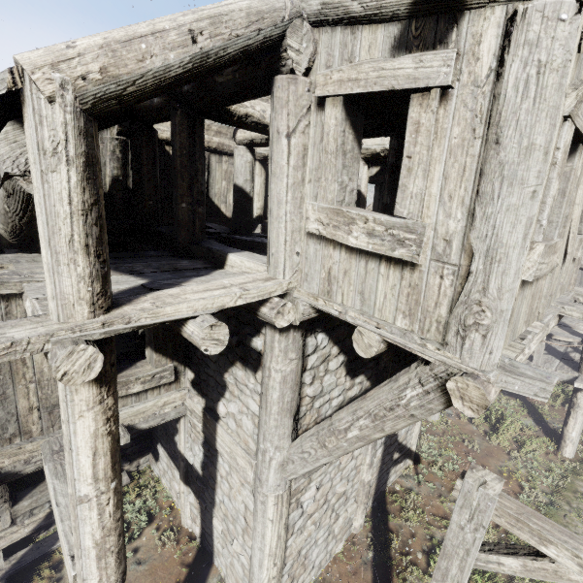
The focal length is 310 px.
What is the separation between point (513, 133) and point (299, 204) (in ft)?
6.60

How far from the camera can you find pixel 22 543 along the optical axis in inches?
273

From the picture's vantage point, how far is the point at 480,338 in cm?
229

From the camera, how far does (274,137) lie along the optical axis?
132 inches

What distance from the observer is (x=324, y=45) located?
3045 mm

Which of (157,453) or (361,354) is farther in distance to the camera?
(157,453)

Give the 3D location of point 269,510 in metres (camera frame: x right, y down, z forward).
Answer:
(-0.32, 3.21, 4.51)

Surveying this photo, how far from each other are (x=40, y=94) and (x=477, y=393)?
3.48 m

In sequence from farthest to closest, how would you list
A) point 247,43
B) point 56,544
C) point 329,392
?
point 56,544
point 329,392
point 247,43

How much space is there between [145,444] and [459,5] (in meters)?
10.1

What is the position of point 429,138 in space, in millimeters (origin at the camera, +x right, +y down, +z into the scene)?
(1075, -1190, 2404)

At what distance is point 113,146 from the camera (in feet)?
26.5

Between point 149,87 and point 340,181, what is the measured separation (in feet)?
5.93

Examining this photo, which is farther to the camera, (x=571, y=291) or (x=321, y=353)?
(x=571, y=291)

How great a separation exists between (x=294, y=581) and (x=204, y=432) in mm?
3094

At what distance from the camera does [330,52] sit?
9.87 feet

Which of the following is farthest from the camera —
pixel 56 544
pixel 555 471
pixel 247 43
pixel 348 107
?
pixel 555 471

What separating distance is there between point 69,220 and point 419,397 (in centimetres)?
304

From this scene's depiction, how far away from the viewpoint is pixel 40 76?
74.3 inches

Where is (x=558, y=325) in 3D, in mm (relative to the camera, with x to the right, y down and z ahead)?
(10534, 1354, 12006)

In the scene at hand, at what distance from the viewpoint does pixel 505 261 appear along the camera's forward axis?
213cm

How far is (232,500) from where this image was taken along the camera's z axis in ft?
17.4

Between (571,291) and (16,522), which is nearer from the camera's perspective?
(571,291)
